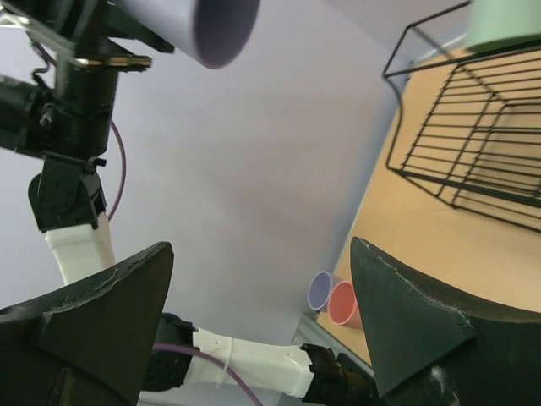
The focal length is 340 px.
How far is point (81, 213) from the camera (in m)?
0.369
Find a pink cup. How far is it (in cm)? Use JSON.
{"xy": [344, 313], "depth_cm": 61.1}
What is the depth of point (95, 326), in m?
0.085
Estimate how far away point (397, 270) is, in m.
0.104
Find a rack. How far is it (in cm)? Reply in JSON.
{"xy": [474, 154], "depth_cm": 58.6}
